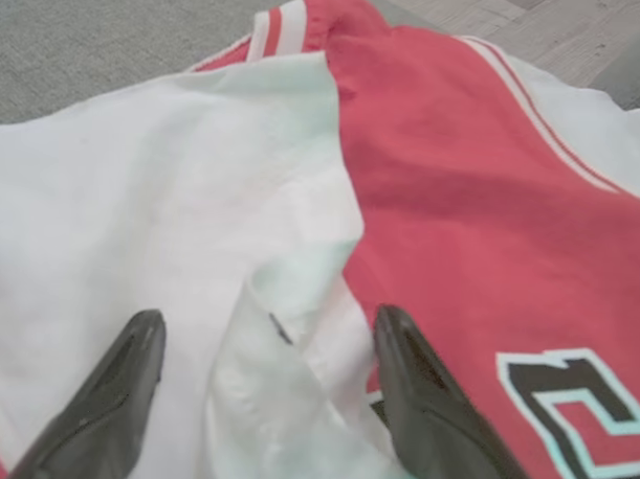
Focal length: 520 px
* **depth reading for the point at <281, 229> (cm):** 11.8
* **camera depth of the point at <375, 15> (cm):** 18.3
* **Distance (the point at <592, 312>, the point at <125, 46>) (cm):** 17.1
